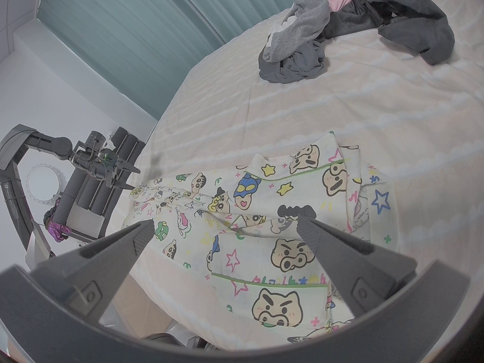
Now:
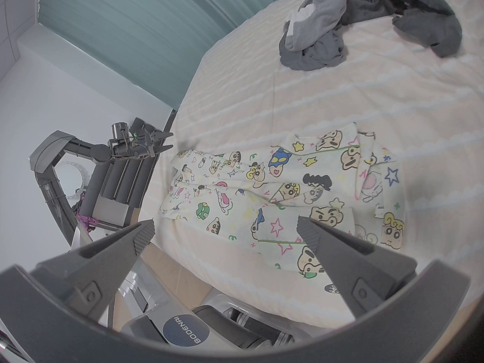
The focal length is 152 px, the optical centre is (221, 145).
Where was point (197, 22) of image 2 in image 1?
[188, 37]
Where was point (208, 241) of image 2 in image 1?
[164, 265]
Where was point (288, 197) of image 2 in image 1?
[251, 224]
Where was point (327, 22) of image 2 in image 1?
[308, 33]
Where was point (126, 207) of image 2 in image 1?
[102, 218]
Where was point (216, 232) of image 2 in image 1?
[171, 257]
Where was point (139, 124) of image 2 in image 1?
[122, 133]
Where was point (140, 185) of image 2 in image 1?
[117, 197]
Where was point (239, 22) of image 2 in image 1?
[228, 40]
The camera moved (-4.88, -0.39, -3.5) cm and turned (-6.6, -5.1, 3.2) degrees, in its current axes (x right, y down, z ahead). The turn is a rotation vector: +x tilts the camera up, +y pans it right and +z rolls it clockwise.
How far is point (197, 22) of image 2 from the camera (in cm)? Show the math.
In image 1: (188, 37)
Lens distortion: too large to triangulate
Estimated depth ≈ 124.0 cm
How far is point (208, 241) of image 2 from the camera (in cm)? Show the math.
In image 1: (164, 265)
Lens distortion: too large to triangulate
Estimated depth ≈ 32.2 cm
